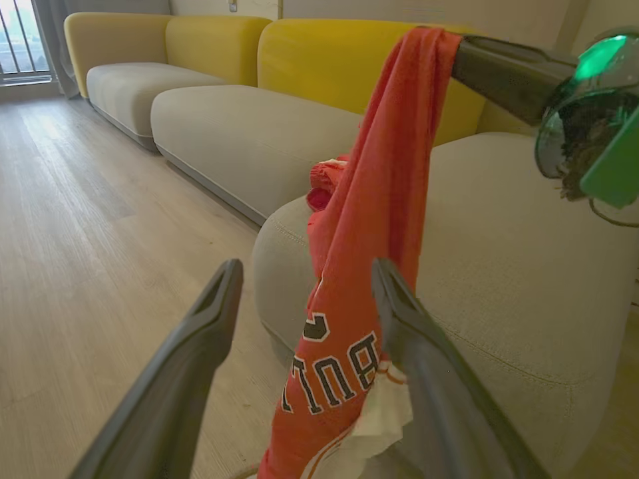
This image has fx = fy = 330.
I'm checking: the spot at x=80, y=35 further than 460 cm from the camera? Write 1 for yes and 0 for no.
0
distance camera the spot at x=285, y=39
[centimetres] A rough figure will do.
154 cm.
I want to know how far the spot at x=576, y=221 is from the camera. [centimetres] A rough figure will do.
59 cm.
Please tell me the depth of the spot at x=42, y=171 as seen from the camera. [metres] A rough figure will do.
1.49 m.
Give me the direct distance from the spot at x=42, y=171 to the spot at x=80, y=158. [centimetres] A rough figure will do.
21 cm.
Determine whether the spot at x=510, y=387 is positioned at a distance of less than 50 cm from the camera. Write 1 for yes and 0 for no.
1
